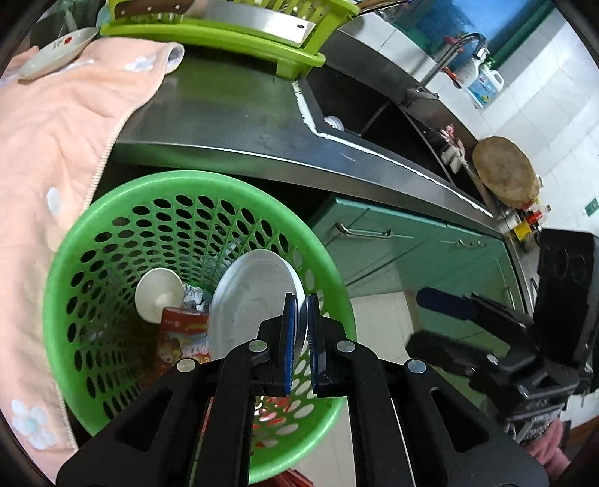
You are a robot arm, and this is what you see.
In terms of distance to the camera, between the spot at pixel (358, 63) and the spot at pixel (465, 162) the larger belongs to the spot at pixel (465, 162).
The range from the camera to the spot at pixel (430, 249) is 58.6 centimeters.
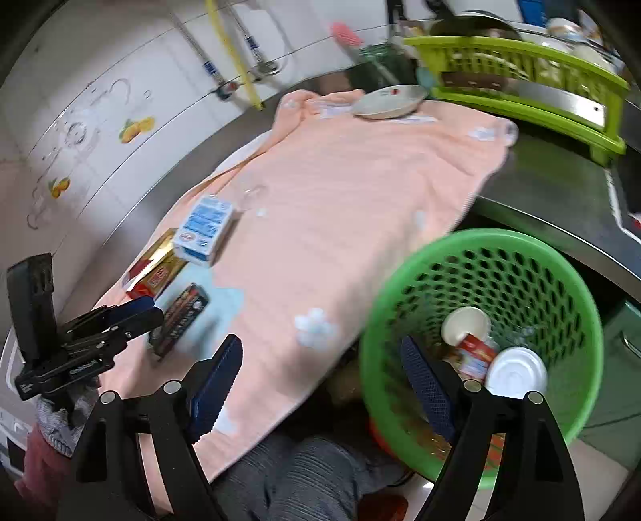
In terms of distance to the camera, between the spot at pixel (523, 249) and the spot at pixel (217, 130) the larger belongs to the spot at pixel (217, 130).
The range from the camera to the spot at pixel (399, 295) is 26.2 centimeters.
